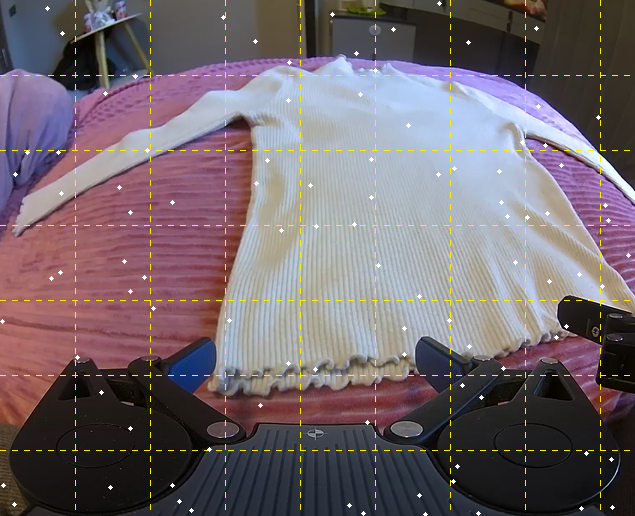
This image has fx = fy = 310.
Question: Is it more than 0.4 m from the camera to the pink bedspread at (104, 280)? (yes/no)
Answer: No

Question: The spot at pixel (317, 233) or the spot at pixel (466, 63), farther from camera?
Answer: spot at pixel (466, 63)

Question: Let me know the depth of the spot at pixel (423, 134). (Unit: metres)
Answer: 0.374

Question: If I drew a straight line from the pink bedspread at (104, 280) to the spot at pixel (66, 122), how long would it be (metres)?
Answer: 0.420

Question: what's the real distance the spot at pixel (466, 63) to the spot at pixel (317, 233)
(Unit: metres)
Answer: 1.881

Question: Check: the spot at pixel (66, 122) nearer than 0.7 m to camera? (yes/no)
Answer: Yes

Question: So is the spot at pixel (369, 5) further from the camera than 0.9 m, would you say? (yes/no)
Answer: Yes

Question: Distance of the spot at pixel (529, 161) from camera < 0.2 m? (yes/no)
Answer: No

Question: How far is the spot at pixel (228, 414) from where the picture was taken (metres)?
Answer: 0.176

